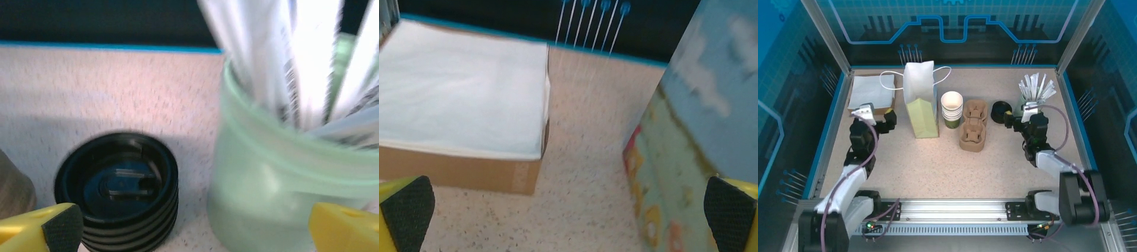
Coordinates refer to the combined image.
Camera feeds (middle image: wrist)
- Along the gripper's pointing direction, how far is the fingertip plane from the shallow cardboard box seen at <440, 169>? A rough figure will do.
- 13 cm forward.
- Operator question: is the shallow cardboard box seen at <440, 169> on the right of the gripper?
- no
